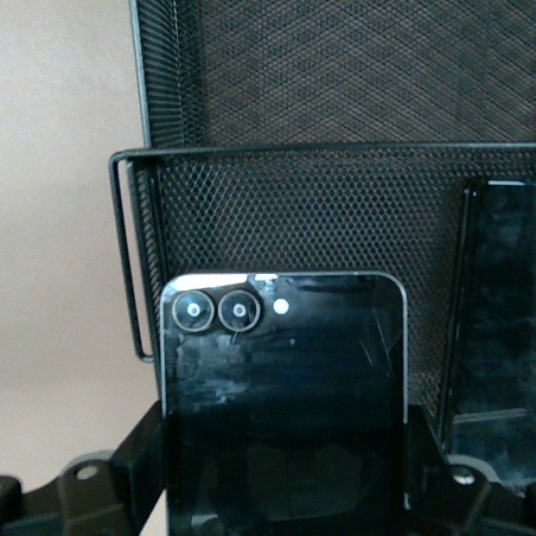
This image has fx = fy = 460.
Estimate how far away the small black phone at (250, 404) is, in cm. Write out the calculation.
True span: about 7.4 cm
Edge pixels: (163, 405), (406, 403)
Span in the image = sqrt((406 - 163)^2 + (405 - 403)^2) = 243 px
Depth = focal length * true span / span in the image = 460 * 7.4 / 243 = 14.0 cm
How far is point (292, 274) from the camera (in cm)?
13.8
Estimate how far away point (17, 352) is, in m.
0.328
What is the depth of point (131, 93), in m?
0.291
